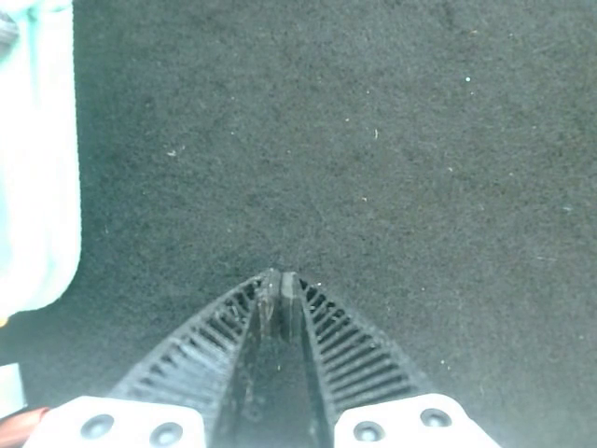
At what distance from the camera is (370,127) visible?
0.155 meters

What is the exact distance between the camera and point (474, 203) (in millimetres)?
149

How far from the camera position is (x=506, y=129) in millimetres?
151

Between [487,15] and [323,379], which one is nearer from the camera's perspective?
[323,379]

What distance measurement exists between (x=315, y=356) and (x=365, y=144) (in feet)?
0.279

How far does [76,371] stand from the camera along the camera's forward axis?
0.496 feet

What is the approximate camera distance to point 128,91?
6.45 inches

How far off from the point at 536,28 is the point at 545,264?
8.7 cm

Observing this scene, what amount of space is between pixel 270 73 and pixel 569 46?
0.110 metres

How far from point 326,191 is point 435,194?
3.9cm

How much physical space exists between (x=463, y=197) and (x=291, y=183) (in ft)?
0.202

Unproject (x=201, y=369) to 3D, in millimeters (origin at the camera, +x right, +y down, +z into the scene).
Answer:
(-23, 31, 91)

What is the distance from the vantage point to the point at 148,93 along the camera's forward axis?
16.3 centimetres

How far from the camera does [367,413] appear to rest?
77 mm

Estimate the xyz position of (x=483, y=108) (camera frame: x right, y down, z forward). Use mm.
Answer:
(63, -42, 153)

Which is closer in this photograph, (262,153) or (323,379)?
(323,379)

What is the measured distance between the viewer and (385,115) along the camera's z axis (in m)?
0.155

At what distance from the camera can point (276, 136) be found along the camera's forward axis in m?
0.157

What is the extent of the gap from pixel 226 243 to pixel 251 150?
0.117 ft

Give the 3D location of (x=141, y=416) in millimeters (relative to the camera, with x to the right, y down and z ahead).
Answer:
(-29, 34, 74)

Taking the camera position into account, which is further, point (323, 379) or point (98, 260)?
point (98, 260)
